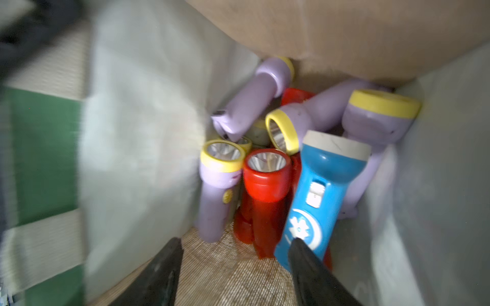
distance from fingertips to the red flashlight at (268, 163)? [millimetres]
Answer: roughly 83 millimetres
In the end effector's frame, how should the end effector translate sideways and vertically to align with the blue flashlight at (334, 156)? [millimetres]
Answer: 69 millimetres right, then 29 millimetres up
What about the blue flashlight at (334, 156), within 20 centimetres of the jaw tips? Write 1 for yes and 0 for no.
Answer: 1
